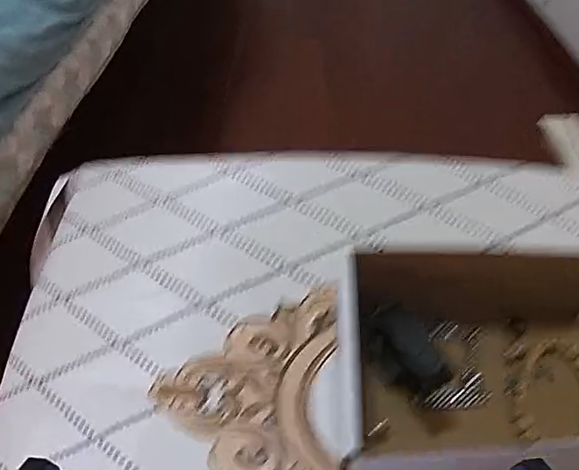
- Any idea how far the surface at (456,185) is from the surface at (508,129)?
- Roughly 95.0 cm
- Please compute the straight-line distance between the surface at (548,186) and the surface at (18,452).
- Roughly 46.6 cm
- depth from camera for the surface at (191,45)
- Roughly 157.1 cm
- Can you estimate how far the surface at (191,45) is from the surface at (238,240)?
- Roughly 133.9 cm
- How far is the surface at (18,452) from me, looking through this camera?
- Roughly 28.5 cm
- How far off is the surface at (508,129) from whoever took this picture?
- Roughly 126.4 cm
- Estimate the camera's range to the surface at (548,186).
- Roughly 44.0 cm
